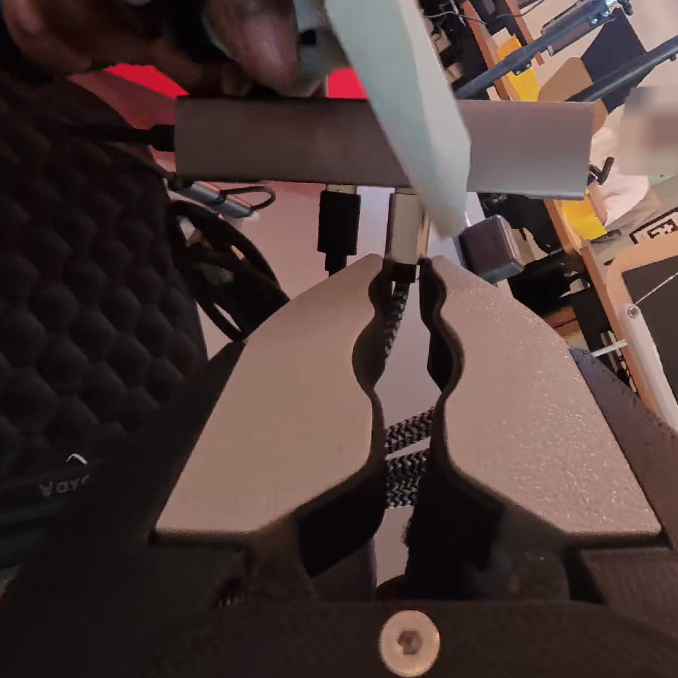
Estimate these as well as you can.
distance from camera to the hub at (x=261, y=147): 5 inches
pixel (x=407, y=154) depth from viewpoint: 4 inches
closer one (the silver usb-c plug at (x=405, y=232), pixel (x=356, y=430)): Pixel (x=356, y=430)
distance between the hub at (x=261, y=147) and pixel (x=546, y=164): 3 inches
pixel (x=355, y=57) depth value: 4 inches
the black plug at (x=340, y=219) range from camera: 5 inches
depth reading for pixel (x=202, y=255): 6 inches
